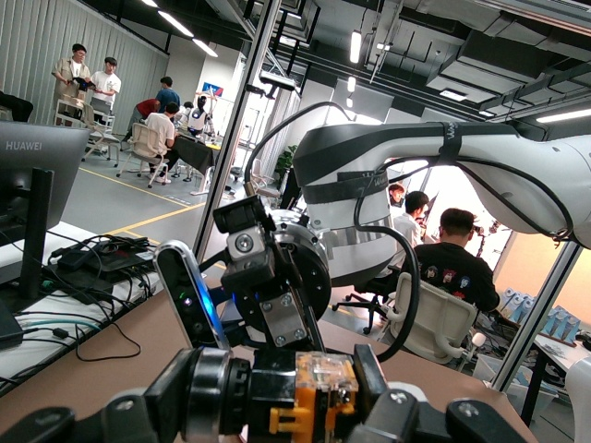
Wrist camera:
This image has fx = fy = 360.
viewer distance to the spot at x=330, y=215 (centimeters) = 40.6
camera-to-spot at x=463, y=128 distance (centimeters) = 39.3
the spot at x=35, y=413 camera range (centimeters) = 10.4
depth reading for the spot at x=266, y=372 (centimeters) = 13.4
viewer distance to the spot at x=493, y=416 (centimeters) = 10.0
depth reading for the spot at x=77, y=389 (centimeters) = 67.9
